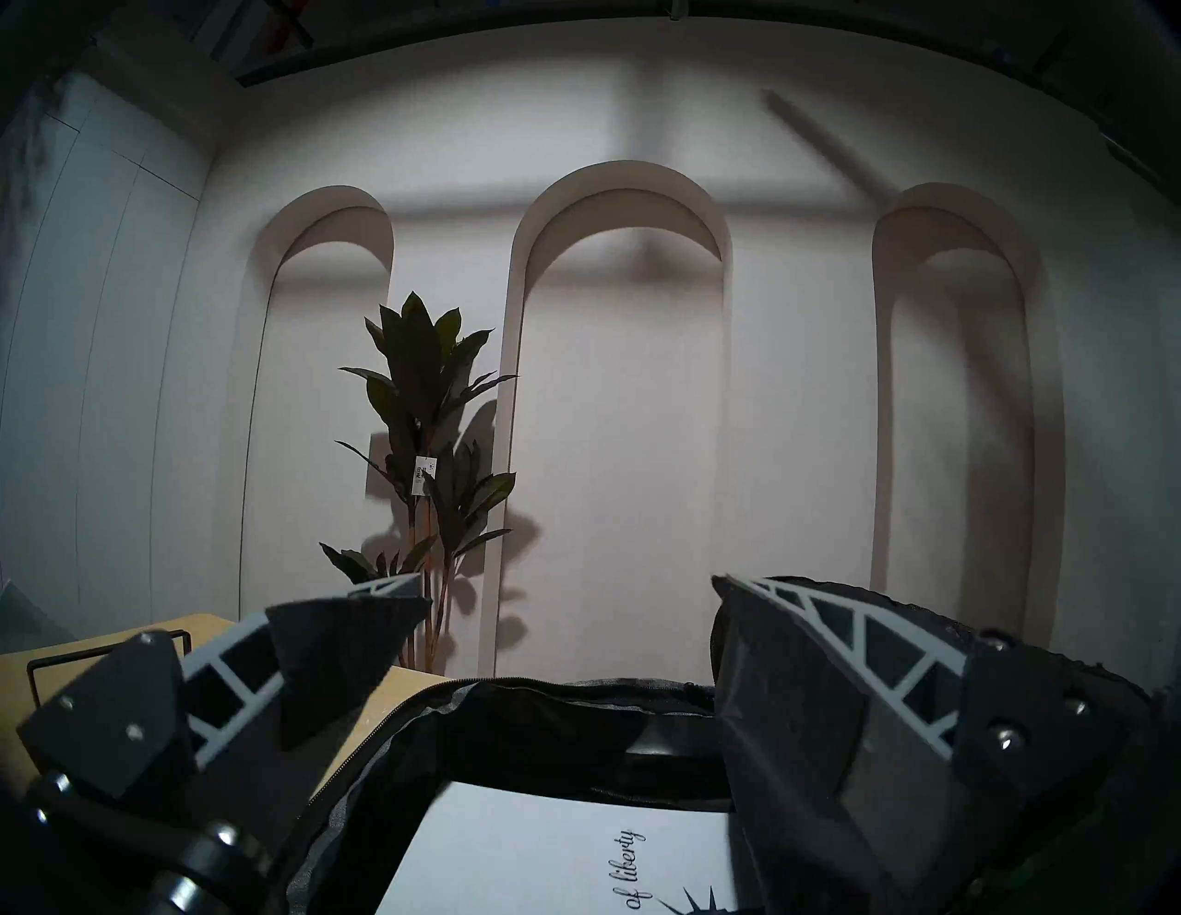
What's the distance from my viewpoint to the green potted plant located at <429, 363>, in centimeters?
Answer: roughly 135 cm
